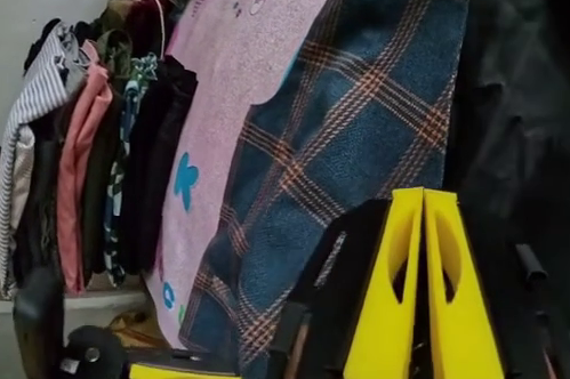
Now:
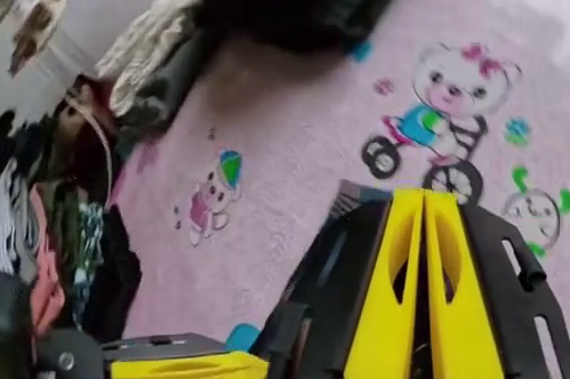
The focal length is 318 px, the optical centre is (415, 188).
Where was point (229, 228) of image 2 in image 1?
out of view
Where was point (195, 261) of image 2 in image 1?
[259, 20]
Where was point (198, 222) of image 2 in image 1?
out of view
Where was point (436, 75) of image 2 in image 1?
out of view
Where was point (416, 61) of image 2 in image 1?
out of view
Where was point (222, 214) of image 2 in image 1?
out of view
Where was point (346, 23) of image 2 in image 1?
out of view
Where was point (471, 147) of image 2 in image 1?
out of view
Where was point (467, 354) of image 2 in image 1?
on the gripper
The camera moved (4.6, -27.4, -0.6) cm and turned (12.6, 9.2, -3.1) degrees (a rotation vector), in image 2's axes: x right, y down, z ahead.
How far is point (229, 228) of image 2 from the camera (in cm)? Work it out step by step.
Match in image 1: out of view, so can't triangulate
Depth ≈ 39.5 cm
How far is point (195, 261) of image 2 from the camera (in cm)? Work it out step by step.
Match in image 1: (259, 20)
Lens distortion: too large to triangulate
Depth ≈ 40.2 cm
